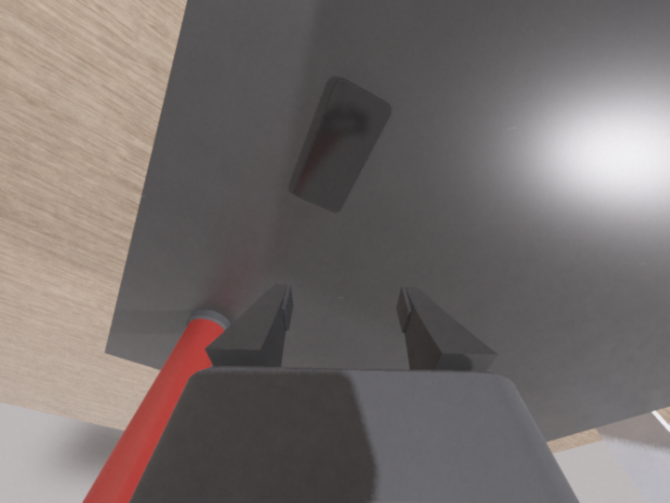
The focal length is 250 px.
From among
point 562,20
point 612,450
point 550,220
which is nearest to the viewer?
point 562,20

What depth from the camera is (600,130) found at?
0.316 meters

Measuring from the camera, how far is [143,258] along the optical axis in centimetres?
45.9

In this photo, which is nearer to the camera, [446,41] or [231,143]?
[446,41]

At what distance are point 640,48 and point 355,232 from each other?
1.237ft

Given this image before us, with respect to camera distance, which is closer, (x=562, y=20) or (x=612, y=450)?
(x=562, y=20)

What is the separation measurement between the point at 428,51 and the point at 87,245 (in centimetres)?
197.4

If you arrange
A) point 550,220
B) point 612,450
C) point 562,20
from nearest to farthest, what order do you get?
1. point 562,20
2. point 550,220
3. point 612,450

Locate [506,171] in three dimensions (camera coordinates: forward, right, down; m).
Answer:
(0.350, 0.240, -0.111)

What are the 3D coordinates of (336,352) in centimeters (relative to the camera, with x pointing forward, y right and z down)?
(61.7, 0.3, 24.9)

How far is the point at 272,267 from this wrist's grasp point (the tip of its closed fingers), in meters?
0.347

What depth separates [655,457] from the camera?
2.588 ft

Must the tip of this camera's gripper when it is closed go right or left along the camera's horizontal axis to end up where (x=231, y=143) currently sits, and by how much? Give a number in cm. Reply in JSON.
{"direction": "left", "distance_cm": 14.6}

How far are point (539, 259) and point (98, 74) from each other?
5.124 feet

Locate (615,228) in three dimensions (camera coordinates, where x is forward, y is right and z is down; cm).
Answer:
(39.7, 44.4, -3.6)

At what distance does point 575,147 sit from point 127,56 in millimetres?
1395

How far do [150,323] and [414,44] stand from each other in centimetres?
70.6

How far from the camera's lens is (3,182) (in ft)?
4.113

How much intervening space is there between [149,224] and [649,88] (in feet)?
2.291

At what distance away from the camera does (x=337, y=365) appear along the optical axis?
0.651 metres

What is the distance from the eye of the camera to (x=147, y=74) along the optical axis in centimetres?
97.6

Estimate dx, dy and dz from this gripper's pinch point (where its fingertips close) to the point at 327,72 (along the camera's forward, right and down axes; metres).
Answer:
(0.151, -0.015, -0.231)

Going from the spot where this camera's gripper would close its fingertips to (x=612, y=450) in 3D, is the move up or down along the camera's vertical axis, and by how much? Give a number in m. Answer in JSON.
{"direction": "down", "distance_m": 0.662}

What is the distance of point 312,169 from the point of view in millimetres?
347

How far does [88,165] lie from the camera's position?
119.2 cm

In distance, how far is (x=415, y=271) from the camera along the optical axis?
45.9cm

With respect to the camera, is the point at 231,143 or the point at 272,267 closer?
the point at 231,143
